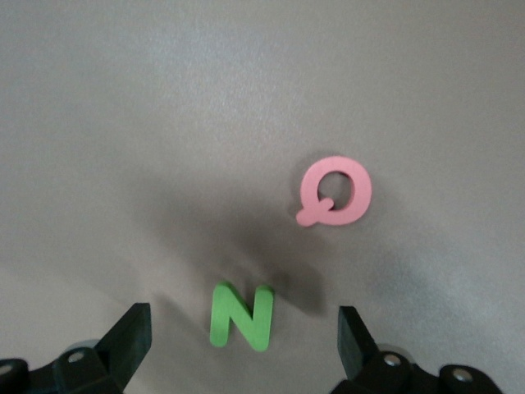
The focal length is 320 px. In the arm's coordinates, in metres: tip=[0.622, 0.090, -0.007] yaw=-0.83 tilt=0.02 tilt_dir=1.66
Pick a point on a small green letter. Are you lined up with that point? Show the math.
Small green letter: at (228, 305)
Going straight down, the gripper lands at: (245, 320)
Gap right in the image ≈ -0.007 m
Gap up in the image ≈ 0.012 m
Image right, in the arm's axes = (cos(yaw), sin(yaw)) = (cos(-0.83), sin(-0.83)) = (0.675, -0.738)
Image up, in the arm's axes = (-sin(yaw), cos(yaw)) = (0.738, 0.675)
Move = gap right × image right + gap up × image up = -0.007 × (0.675, -0.738) + 0.012 × (0.738, 0.675) = (0.004, 0.013) m
New position = tip + move = (0.622, 0.090) + (0.004, 0.013) = (0.626, 0.103) m
Distance to move = √(0.004² + 0.013²) = 0.014 m
Lined up (within 0.02 m)? 0.014 < 0.02, so yes
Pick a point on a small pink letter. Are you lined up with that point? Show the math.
Small pink letter: at (316, 211)
Going straight down, the gripper lands at: (245, 320)
Gap right in the image ≈ 0.036 m
Gap up in the image ≈ 0.058 m
Image right, in the arm's axes = (cos(yaw), sin(yaw)) = (cos(-0.83), sin(-0.83)) = (0.675, -0.738)
Image up, in the arm's axes = (-sin(yaw), cos(yaw)) = (0.738, 0.675)
Move = gap right × image right + gap up × image up = 0.036 × (0.675, -0.738) + 0.058 × (0.738, 0.675) = (0.067, 0.013) m
New position = tip + move = (0.622, 0.090) + (0.067, 0.013) = (0.689, 0.103) m
Distance to move = √(0.067² + 0.013²) = 0.068 m
Lined up (within 0.02 m)? 0.068 ≥ 0.02, so no
